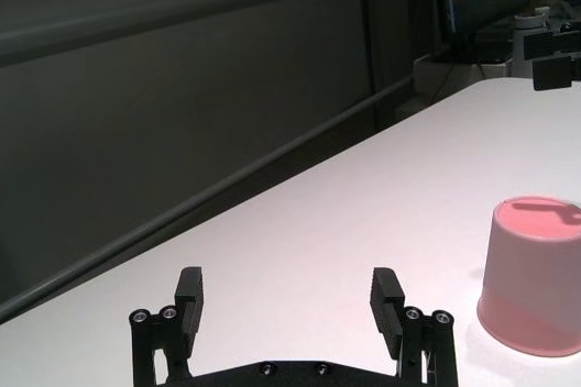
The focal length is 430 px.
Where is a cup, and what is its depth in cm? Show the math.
Pixel: (534, 303)
Opposite edges: (533, 354), (535, 197)
Size in pixels = √((535 − 533)² + (354 − 197)²) = 157 px
Actual size ≈ 9.9 cm
Distance = focal length × actual size ÷ size in pixels = 430 × 9.9 ÷ 157 = 27.1 cm
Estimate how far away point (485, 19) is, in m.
1.164
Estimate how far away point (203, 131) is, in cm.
105.0
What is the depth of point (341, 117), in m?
1.140
